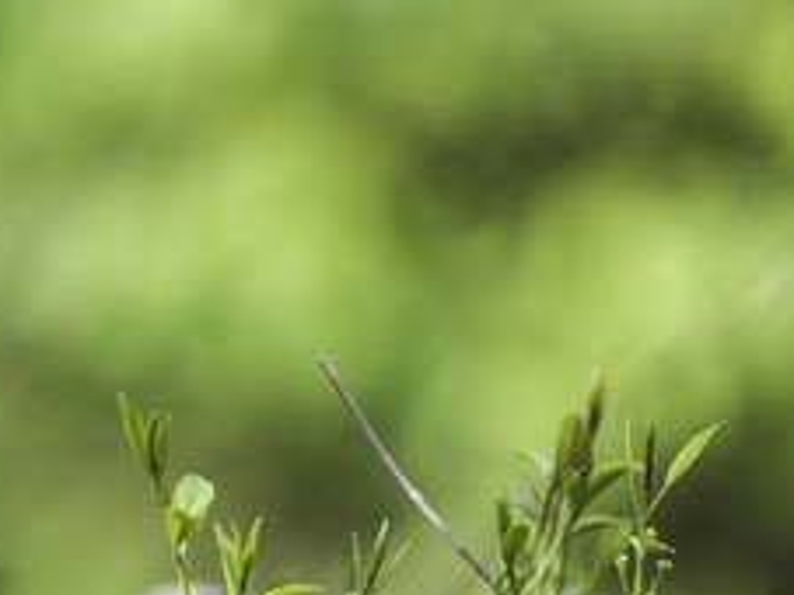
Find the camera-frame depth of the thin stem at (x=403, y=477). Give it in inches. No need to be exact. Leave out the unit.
23

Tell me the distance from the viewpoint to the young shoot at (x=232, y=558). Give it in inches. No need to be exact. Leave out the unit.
22

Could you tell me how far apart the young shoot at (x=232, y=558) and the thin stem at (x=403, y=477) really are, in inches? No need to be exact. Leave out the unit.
2

